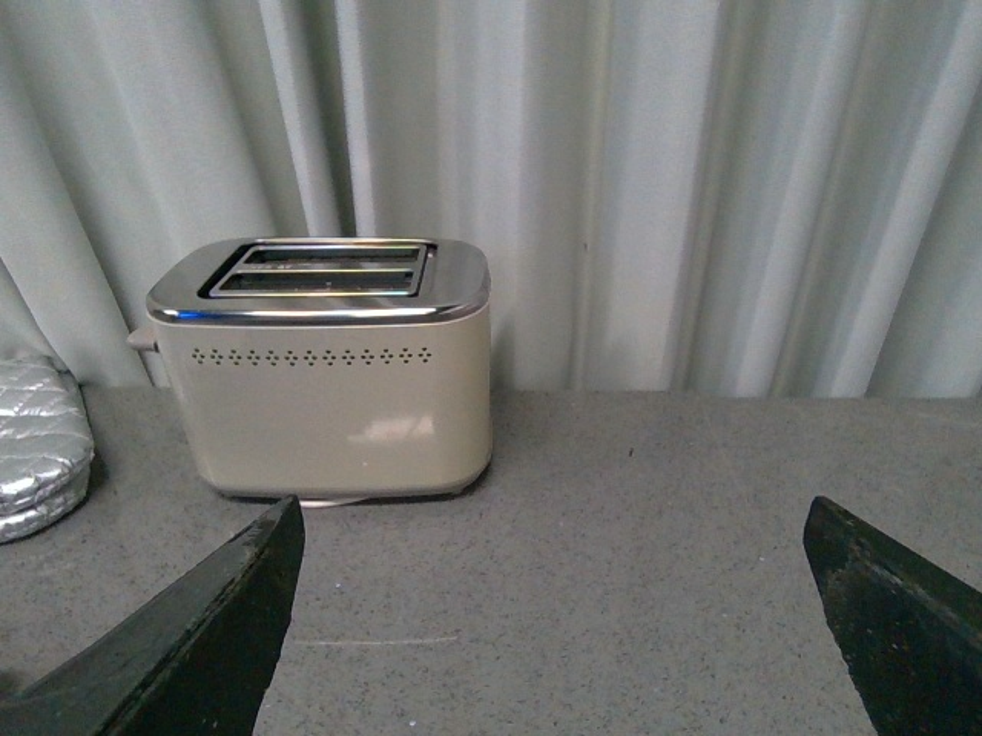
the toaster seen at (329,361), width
0.238 m

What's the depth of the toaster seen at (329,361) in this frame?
0.431 m

